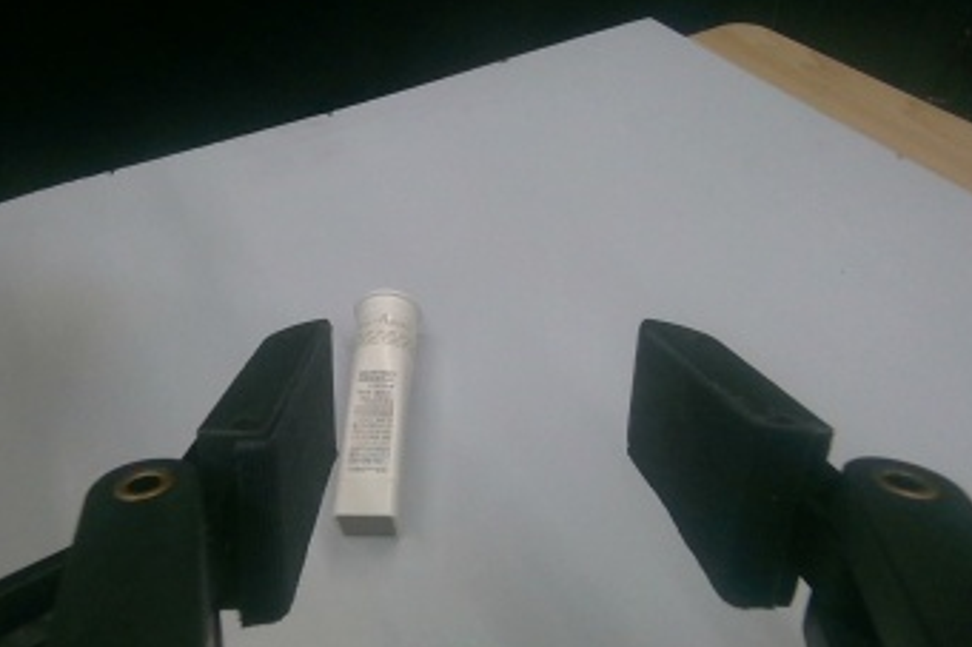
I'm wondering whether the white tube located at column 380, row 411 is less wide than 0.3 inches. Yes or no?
No
